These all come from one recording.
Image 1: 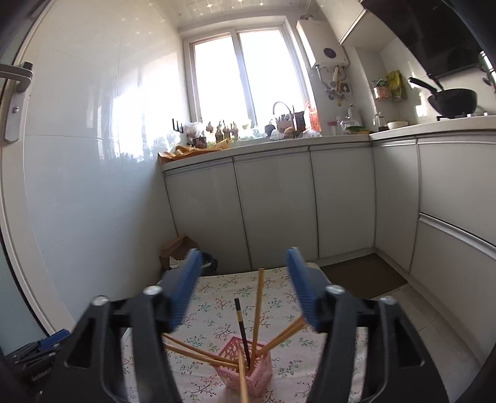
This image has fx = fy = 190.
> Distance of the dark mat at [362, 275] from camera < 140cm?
Yep
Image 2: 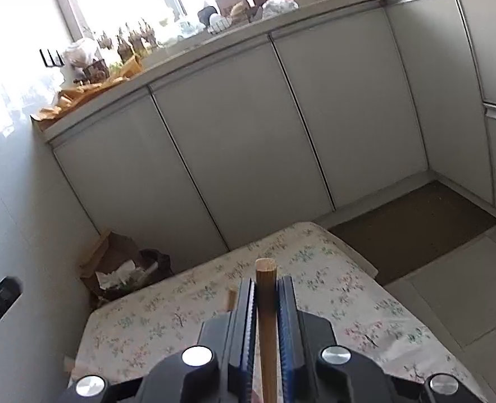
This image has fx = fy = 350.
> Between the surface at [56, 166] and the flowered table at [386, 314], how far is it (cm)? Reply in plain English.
Approximately 107.3cm.
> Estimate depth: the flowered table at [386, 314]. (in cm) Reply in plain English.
Somewhere near 45.5cm.
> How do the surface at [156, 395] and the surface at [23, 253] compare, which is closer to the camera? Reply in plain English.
Going with the surface at [156, 395].
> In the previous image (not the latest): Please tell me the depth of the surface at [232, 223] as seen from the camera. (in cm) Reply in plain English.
Close to 103.4cm.
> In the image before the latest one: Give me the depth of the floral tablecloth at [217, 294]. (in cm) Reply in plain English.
54.8cm, roughly.
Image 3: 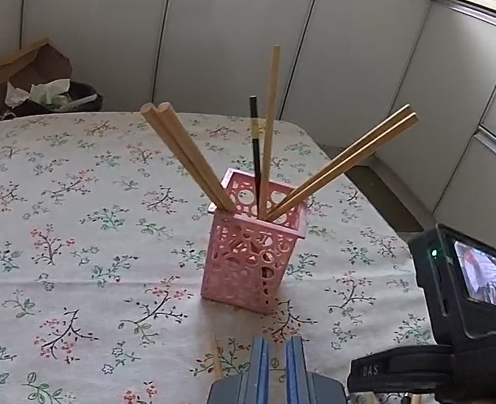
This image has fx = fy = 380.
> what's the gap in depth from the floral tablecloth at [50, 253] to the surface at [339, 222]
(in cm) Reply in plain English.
The surface at [339, 222] sits 15.4cm further back.
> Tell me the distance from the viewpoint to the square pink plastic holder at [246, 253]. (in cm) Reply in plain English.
30.9cm, roughly.
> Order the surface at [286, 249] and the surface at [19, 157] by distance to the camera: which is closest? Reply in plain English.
The surface at [286, 249] is nearer.
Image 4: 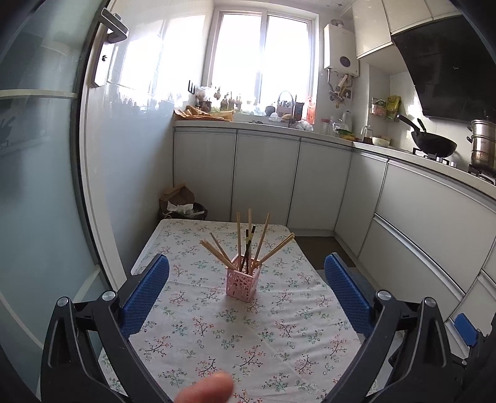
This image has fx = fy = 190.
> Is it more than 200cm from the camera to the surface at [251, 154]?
Nope
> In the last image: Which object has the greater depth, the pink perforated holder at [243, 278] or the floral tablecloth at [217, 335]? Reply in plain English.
I think the pink perforated holder.
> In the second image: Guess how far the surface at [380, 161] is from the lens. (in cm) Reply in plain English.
Roughly 116.1cm.
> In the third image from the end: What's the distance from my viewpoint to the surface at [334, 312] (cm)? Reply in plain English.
Around 50.4cm.
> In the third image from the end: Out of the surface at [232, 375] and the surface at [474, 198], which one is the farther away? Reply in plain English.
The surface at [474, 198] is further.
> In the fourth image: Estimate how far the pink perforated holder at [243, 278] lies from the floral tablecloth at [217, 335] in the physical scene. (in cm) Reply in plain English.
It's about 15.8cm.
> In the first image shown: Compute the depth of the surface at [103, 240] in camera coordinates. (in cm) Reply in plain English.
50.5cm or so.
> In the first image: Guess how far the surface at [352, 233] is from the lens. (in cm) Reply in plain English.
It's roughly 101.4cm from the lens.
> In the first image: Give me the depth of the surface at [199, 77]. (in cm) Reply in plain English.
About 150.7cm.
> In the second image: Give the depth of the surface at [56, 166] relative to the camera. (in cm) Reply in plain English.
The depth is 104.4cm.
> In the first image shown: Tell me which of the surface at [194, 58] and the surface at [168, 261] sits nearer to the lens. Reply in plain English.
That would be the surface at [168, 261].
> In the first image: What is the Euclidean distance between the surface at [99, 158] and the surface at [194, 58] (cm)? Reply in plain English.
Roughly 161.7cm in a straight line.
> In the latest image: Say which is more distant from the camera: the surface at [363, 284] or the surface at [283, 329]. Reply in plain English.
The surface at [283, 329] sits farther back.
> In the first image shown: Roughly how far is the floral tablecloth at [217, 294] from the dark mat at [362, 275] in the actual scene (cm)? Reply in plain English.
Best guess: 85.3cm.
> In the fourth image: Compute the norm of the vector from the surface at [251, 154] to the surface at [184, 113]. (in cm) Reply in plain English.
It comes to 53.7cm.
